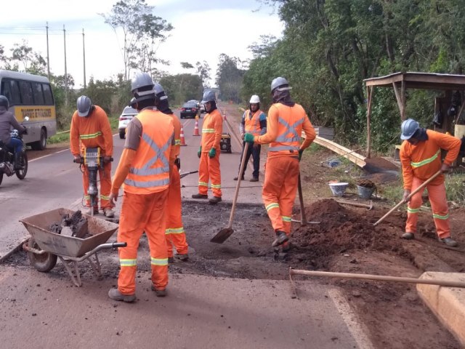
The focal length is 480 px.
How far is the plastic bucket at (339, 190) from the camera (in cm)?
928.9
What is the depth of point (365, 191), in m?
9.062
